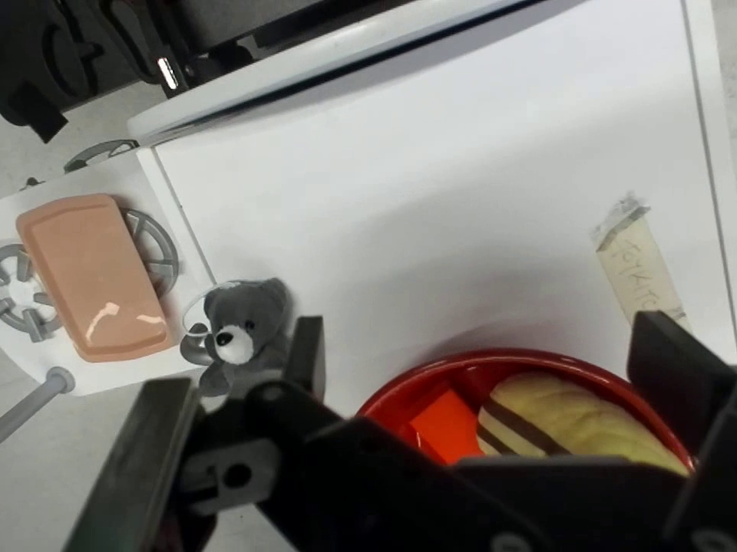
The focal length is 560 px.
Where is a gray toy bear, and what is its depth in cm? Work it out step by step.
Location: (244, 343)
Edges: (217, 286), (256, 370)
Span in pixels = √((256 - 217)² + (370 - 286)²) = 93 px
Real span ≈ 4.7 cm
Distance = focal length · real span / span in pixels = 560 · 4.7 / 93 = 28.3 cm
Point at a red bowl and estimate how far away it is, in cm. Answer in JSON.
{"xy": [411, 386], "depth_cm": 24.7}
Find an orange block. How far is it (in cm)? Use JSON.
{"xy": [445, 422], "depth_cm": 28.4}
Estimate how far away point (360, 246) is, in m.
0.279
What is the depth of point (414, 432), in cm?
29.2
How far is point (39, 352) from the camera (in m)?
0.791
